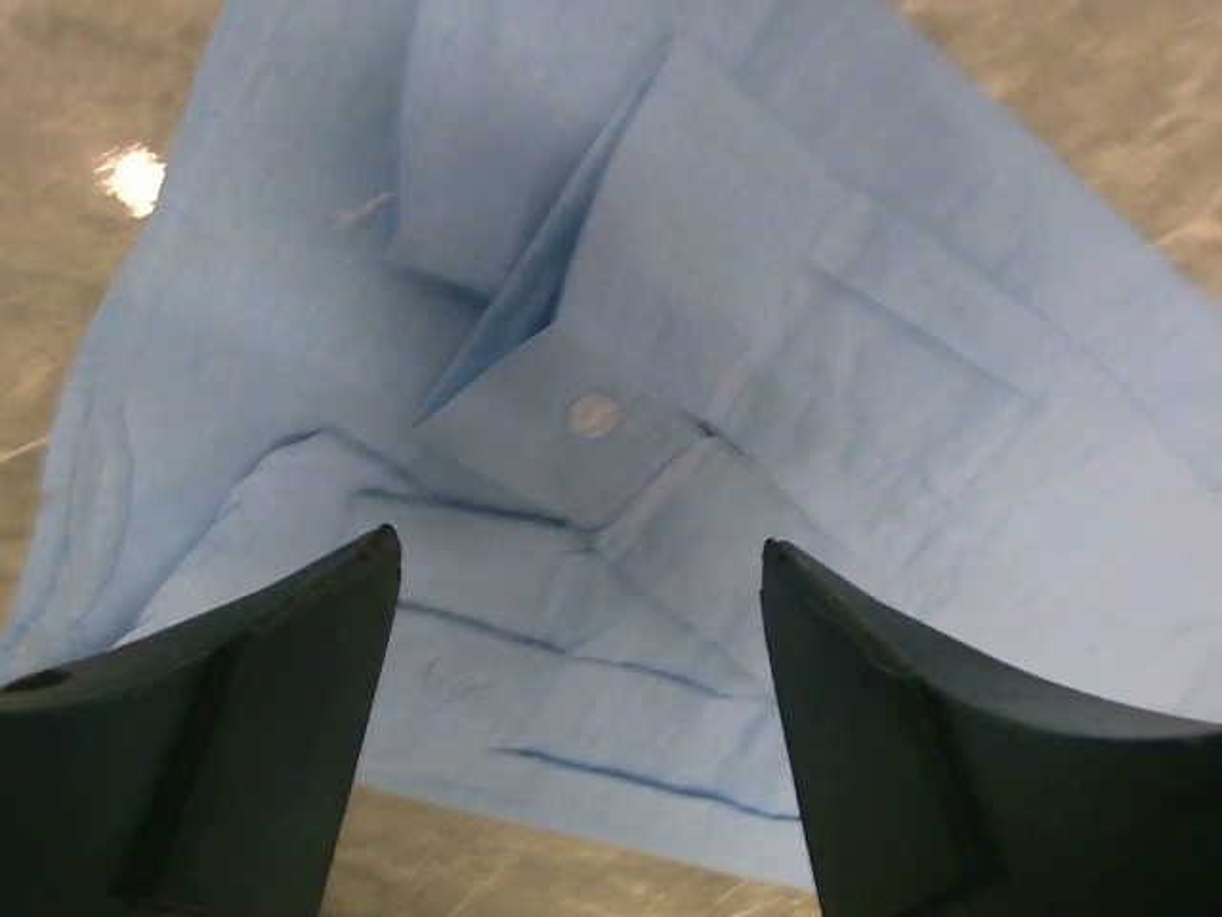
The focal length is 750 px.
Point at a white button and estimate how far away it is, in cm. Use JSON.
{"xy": [596, 413], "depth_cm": 19.7}
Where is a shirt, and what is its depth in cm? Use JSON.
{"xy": [860, 383], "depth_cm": 20.8}
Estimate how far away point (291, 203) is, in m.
0.162
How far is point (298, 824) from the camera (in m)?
0.103
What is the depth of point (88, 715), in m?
0.062
